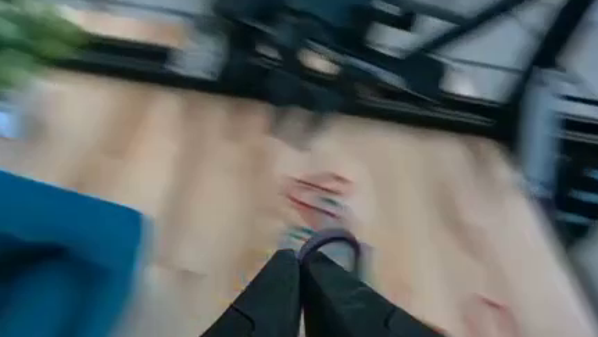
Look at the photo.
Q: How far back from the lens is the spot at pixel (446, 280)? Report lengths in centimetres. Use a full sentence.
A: From the viewpoint of this photo, the spot at pixel (446, 280) is 42.1 centimetres away.
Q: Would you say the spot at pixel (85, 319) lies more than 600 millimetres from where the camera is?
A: Nope
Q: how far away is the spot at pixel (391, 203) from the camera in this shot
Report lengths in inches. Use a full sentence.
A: The depth of the spot at pixel (391, 203) is 19.3 inches.
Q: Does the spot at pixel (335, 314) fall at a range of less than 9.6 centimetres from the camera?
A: Yep
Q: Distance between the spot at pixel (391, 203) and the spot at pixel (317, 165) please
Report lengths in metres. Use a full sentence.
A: Measured point to point, the spot at pixel (391, 203) and the spot at pixel (317, 165) are 0.091 metres apart.
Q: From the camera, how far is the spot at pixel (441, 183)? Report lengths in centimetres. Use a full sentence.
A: The camera is separated from the spot at pixel (441, 183) by 53.4 centimetres.
